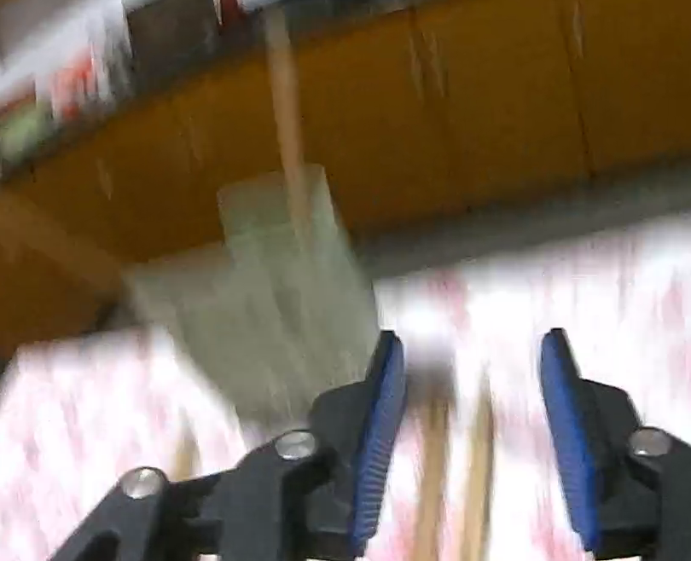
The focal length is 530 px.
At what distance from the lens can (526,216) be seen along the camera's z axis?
1.515 meters

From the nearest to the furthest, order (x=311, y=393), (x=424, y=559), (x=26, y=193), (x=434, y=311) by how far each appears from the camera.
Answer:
(x=424, y=559)
(x=311, y=393)
(x=434, y=311)
(x=26, y=193)

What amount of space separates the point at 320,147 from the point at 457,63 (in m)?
0.462

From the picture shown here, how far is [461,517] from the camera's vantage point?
276 millimetres

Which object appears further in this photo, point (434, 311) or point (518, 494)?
point (434, 311)

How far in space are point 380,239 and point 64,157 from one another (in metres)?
1.201

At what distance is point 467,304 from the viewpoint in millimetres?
414

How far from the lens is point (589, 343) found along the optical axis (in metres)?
0.332

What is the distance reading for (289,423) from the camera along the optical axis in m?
0.361

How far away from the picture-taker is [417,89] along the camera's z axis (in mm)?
1332

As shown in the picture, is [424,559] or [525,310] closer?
[424,559]

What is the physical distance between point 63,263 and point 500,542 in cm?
204.2

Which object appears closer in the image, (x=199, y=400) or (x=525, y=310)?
(x=525, y=310)

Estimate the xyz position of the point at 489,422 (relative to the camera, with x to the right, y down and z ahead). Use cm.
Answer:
(8.8, 9.3, 32.0)

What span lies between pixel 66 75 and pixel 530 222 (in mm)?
2137

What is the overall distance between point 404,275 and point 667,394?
1314mm

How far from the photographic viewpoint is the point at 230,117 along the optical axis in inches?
58.32

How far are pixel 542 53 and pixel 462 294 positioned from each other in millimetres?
1055

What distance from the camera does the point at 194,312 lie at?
295 millimetres

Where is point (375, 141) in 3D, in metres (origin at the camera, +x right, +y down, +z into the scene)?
(0.079, -0.392, 1.447)

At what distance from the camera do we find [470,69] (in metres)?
1.266

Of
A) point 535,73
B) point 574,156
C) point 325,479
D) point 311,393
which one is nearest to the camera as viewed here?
point 325,479

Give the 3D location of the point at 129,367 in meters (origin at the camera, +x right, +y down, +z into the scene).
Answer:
(-0.241, 0.098, 0.538)
